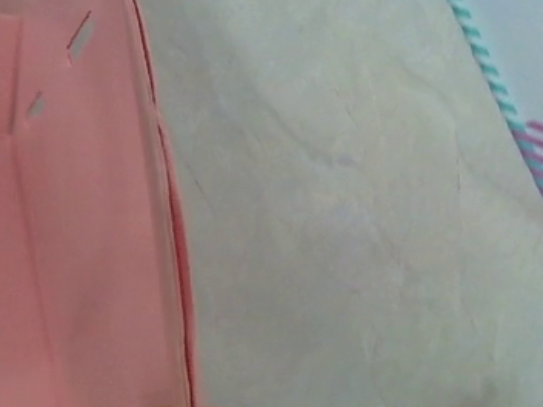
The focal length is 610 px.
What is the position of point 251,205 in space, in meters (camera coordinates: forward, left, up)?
(0.247, 0.009, -0.001)

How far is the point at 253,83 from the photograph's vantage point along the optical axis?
10.34 inches

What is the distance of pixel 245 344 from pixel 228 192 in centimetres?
6.0

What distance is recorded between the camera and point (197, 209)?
0.232 m

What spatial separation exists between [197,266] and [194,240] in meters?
0.010

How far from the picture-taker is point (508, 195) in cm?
33.9

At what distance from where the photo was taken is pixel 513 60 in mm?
364

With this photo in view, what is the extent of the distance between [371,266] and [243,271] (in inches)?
2.59

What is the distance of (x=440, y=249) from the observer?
0.989 ft

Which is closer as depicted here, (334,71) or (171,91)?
(171,91)

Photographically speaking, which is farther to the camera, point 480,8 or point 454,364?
point 480,8

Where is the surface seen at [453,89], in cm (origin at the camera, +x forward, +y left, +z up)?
(33.5, -9.4, 6.0)

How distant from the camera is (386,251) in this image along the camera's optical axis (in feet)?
0.924

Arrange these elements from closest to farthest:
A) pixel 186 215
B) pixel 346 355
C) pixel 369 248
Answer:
pixel 186 215 → pixel 346 355 → pixel 369 248

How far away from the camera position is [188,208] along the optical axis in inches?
9.07

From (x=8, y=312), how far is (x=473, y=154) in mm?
246

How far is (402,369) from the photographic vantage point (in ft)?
0.885

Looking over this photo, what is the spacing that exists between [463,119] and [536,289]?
0.096m

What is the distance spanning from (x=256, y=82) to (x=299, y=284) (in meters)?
0.089

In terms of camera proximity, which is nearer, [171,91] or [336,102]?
[171,91]

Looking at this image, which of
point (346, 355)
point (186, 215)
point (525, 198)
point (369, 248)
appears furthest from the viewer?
point (525, 198)

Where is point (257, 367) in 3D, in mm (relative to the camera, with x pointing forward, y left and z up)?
(230, 6, -63)

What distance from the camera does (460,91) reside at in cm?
33.8
